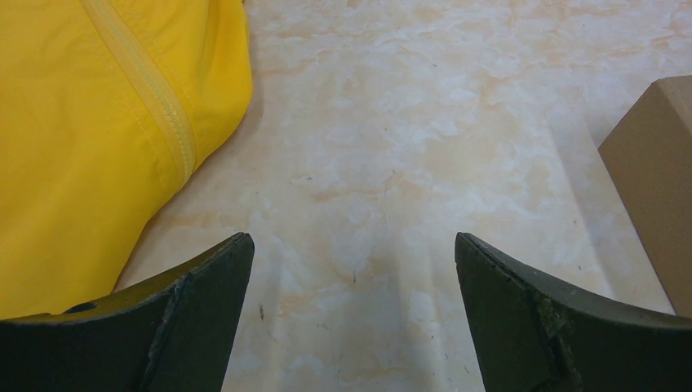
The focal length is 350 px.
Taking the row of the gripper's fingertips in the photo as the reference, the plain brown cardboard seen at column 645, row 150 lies above it.
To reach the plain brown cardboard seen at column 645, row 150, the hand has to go right.
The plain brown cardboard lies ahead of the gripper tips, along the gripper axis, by 6 cm.
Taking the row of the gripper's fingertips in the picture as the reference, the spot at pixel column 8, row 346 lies below it.
